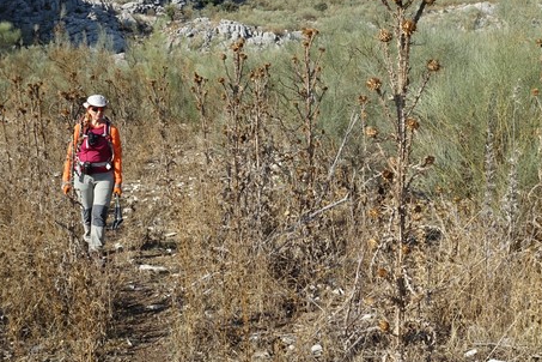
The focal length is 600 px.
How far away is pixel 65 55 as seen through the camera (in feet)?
38.0

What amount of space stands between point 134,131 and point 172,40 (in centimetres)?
614

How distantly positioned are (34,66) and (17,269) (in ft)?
30.6

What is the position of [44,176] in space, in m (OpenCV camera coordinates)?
(-2.33, -0.04, 6.28)

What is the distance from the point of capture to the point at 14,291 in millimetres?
3992

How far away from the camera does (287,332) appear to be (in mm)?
3649

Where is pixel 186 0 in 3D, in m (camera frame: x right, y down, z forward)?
(-3.30, -7.04, 23.70)

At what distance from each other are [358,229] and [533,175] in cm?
141

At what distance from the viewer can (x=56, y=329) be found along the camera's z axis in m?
3.76

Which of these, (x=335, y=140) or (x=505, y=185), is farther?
(x=335, y=140)

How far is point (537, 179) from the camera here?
4488 millimetres

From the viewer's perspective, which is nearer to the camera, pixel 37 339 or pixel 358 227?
pixel 37 339

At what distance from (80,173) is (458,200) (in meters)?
3.12

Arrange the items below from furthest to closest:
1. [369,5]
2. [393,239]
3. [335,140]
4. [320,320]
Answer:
1. [369,5]
2. [335,140]
3. [320,320]
4. [393,239]

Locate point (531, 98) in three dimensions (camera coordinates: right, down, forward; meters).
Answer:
(2.17, -0.68, 4.89)

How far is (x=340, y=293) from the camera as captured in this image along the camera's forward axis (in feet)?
11.8

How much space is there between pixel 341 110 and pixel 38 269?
4.06 m

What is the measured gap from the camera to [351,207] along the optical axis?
4102mm

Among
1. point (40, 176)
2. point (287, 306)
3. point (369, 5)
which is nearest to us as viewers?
point (287, 306)

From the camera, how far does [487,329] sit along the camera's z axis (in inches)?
130

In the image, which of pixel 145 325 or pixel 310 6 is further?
pixel 310 6

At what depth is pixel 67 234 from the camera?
14.7 feet

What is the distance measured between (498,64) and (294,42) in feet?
17.7
